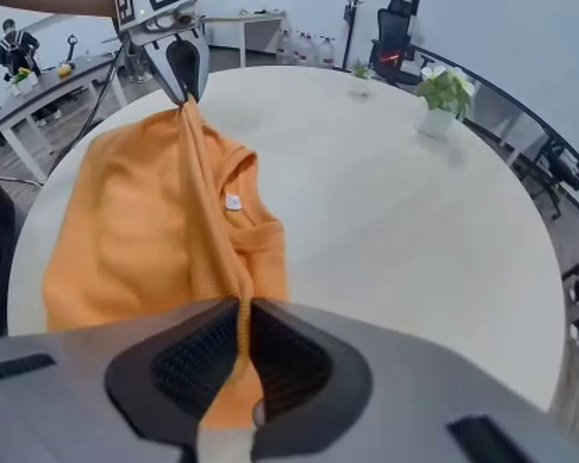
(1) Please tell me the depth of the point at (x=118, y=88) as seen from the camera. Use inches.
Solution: Roughly 33.0 inches
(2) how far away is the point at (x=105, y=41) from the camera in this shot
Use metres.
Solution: Roughly 1.769 metres
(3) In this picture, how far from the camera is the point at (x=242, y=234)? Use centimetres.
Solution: Roughly 21.3 centimetres
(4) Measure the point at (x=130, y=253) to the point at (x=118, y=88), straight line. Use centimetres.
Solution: Roughly 142.3 centimetres
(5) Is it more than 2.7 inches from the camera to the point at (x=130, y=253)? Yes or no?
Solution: Yes
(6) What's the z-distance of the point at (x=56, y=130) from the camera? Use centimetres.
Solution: Roughly 147.4 centimetres
